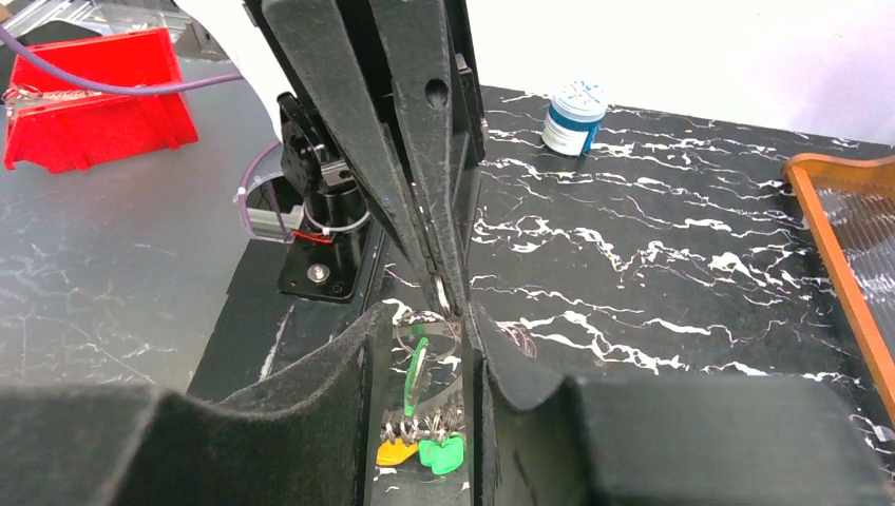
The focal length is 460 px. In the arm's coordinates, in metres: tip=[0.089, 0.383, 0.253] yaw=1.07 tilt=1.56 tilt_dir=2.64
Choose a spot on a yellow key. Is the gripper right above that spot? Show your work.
Yellow key: at (393, 453)
Going straight down, the gripper lands at: (408, 484)
Gap right in the image ≈ -0.012 m
Gap up in the image ≈ 0.018 m
Image right, in the arm's axes = (cos(yaw), sin(yaw)) = (cos(1.07), sin(1.07)) = (0.480, 0.877)
Image up, in the arm's axes = (-sin(yaw), cos(yaw)) = (-0.877, 0.480)
Move = gap right × image right + gap up × image up = -0.012 × (0.480, 0.877) + 0.018 × (-0.877, 0.480) = (-0.022, -0.002) m
Target = tip + move = (0.089, 0.383) + (-0.022, -0.002) = (0.067, 0.381) m
Distance to move = √((-0.022)² + (-0.002)²) = 0.022 m
Lined up (within 0.02 m)? 0.022 ≥ 0.02, so no
